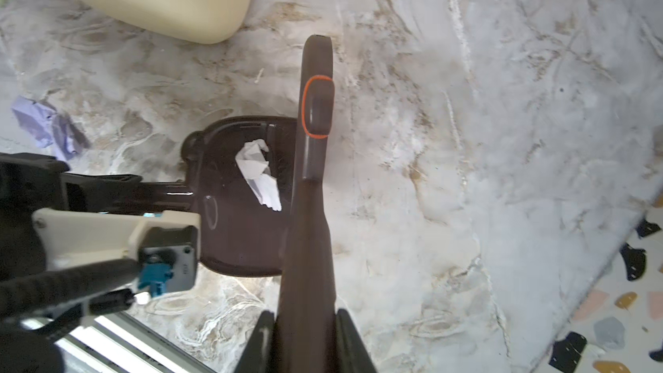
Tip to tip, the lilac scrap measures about 8.7 centimetres.
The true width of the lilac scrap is 3.7 centimetres.
